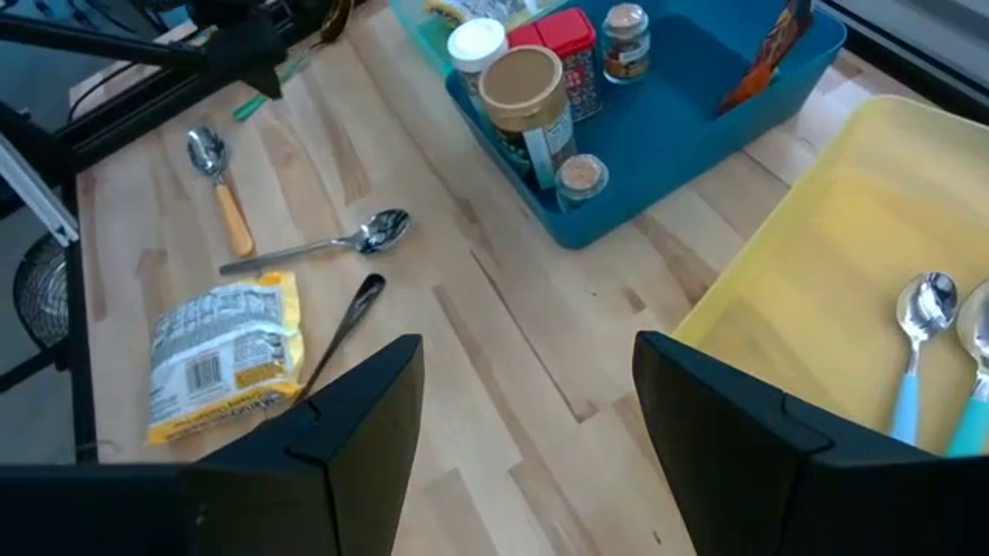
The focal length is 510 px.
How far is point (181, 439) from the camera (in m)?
0.410
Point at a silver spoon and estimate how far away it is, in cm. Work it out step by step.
Location: (929, 298)
Endpoints: (891, 420), (938, 271)
Span in pixels = √((938 − 891)² + (420 − 271)²) = 156 px
True span ≈ 9.7 cm
Depth = focal length × true span / span in pixels = 510 × 9.7 / 156 = 31.7 cm
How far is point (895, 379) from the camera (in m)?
0.307
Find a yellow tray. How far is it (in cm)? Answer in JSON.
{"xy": [881, 218], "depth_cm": 35.1}
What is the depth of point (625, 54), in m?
0.431
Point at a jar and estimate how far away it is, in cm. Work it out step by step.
Location: (629, 48)
Endpoints: (606, 43), (649, 43)
Span in pixels = 649 − 606 = 43 px
True span ≈ 3.7 cm
Depth = focal length × true span / span in pixels = 510 × 3.7 / 43 = 43.9 cm
